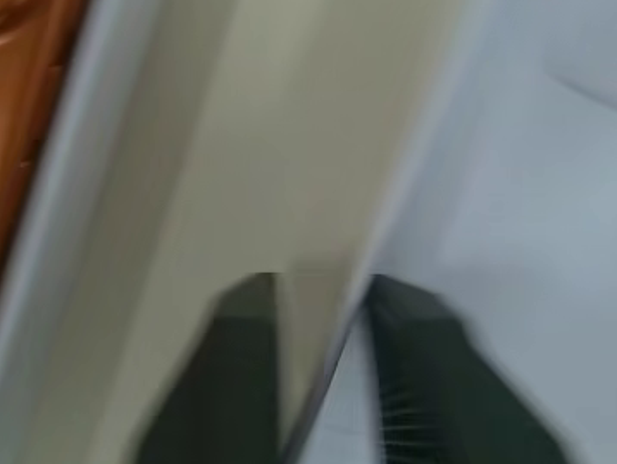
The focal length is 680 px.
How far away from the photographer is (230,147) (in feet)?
0.356

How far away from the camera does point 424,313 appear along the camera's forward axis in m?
0.083

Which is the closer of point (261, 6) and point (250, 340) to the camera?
point (250, 340)

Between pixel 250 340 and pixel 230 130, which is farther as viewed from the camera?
pixel 230 130

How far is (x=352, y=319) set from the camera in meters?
0.095

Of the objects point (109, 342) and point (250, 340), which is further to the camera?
point (109, 342)

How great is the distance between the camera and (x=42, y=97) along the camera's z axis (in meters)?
0.088

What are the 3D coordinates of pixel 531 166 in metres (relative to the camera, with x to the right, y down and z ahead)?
(0.034, -0.010, 0.106)

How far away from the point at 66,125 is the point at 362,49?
47mm

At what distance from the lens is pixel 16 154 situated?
0.086 metres

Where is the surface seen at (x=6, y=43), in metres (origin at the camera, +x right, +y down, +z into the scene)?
(-0.039, -0.024, 0.085)

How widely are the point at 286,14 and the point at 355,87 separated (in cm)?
1.6

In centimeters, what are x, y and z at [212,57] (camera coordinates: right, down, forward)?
(-1.5, -2.8, 10.8)

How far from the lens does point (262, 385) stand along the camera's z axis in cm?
6.9

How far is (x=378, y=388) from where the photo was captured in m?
0.084

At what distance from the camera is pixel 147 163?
0.355ft

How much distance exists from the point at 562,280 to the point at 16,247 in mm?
80

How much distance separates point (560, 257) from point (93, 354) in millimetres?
74

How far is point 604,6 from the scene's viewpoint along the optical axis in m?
0.106
